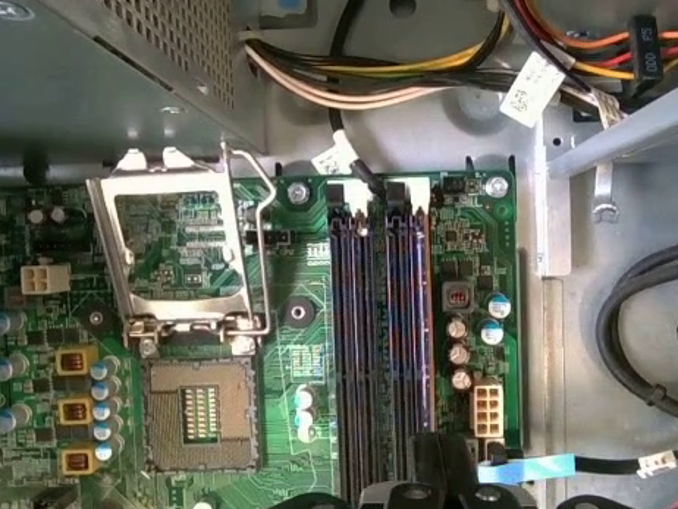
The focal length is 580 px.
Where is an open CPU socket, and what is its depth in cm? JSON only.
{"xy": [201, 411], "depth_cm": 21.4}
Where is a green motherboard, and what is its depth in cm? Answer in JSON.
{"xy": [305, 478], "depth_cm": 21.7}
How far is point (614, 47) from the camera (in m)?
0.19
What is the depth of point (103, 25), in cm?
9.8
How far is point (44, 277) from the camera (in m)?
0.20
